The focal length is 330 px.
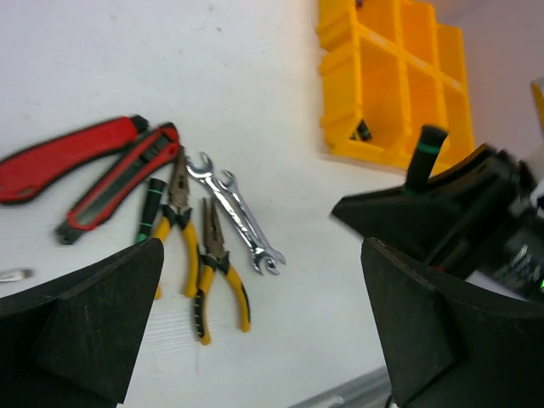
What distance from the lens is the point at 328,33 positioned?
527mm

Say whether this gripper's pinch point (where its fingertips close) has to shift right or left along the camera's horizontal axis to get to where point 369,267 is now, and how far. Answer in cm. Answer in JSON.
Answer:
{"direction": "right", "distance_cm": 4.6}

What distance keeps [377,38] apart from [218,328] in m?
0.475

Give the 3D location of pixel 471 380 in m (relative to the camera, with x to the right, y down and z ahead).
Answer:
(0.042, 0.037, 0.070)

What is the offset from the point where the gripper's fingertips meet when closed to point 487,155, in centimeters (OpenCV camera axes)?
(15.0, -5.3, 7.2)

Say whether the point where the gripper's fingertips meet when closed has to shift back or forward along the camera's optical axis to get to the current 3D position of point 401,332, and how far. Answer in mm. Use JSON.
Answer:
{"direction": "back", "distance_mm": 44}

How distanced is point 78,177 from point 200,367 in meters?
0.231

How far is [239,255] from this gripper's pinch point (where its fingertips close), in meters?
0.260

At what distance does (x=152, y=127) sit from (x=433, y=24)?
1.891 ft

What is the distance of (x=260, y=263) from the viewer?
1.356 ft

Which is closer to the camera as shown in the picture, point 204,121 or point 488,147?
point 488,147

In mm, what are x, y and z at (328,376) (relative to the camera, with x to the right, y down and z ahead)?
(77, 238, 468)

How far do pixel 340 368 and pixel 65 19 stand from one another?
0.541 m

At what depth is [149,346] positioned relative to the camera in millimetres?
328

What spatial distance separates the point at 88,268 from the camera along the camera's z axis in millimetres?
105

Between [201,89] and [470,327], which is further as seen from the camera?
[201,89]

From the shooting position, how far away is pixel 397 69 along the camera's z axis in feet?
1.763

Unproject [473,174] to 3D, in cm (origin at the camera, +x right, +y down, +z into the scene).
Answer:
(12.7, -2.2, 20.9)

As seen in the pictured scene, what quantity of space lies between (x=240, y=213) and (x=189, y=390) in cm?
20.1

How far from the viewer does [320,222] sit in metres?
0.496

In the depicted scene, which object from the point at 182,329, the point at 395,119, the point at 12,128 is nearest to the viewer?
the point at 12,128

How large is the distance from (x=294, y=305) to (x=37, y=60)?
389mm

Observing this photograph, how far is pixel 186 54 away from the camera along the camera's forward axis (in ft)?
1.300

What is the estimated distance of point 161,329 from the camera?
1.107 feet

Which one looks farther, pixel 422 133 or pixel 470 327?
pixel 422 133

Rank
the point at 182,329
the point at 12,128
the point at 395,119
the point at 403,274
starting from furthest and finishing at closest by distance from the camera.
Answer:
the point at 395,119 → the point at 182,329 → the point at 12,128 → the point at 403,274

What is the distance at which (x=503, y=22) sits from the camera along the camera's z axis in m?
0.666
